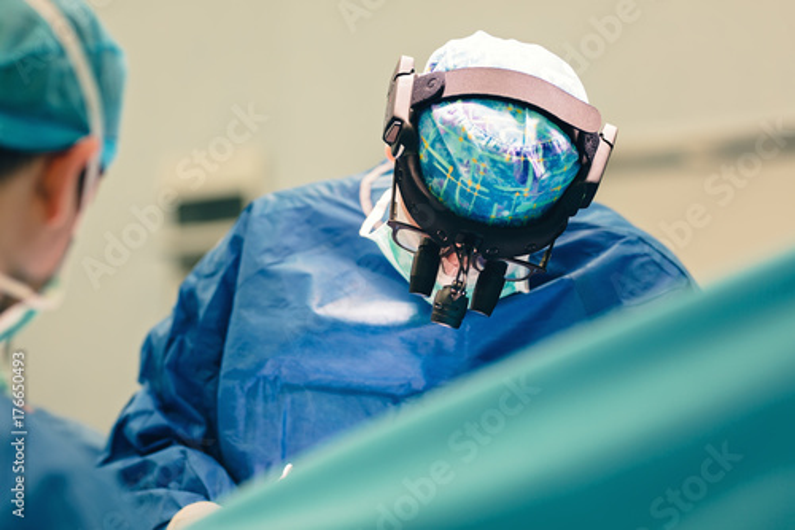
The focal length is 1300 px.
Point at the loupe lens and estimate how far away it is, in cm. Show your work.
Location: (425, 268)
Opposite edges: (420, 293), (428, 237)
Size in pixels = √((428 − 420)² + (293 − 237)²) = 57 px
Actual size ≈ 5.0 cm
Distance from the camera = focal length × actual size ÷ size in pixels = 1300 × 5.0 ÷ 57 = 114.0 cm
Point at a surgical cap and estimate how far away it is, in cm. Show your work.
Location: (496, 137)
Opposite edges: (496, 38), (498, 225)
Size in pixels = √((498 − 496)² + (225 − 38)²) = 187 px
Actual size ≈ 16.2 cm
Distance from the camera = focal length × actual size ÷ size in pixels = 1300 × 16.2 ÷ 187 = 112.6 cm
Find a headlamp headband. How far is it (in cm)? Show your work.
Location: (490, 88)
Opposite edges: (383, 124), (600, 182)
Size in pixels = √((600 − 383)² + (182 − 124)²) = 225 px
Actual size ≈ 19.8 cm
Distance from the camera = focal length × actual size ÷ size in pixels = 1300 × 19.8 ÷ 225 = 114.4 cm
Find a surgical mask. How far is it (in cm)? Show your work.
Location: (407, 257)
Opposite edges: (363, 223), (527, 292)
Size in pixels = √((527 − 363)² + (292 − 223)²) = 178 px
Actual size ≈ 17.2 cm
Distance from the camera = focal length × actual size ÷ size in pixels = 1300 × 17.2 ÷ 178 = 125.6 cm
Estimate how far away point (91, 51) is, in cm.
90.7
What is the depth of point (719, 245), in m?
1.665
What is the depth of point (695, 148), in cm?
167.2
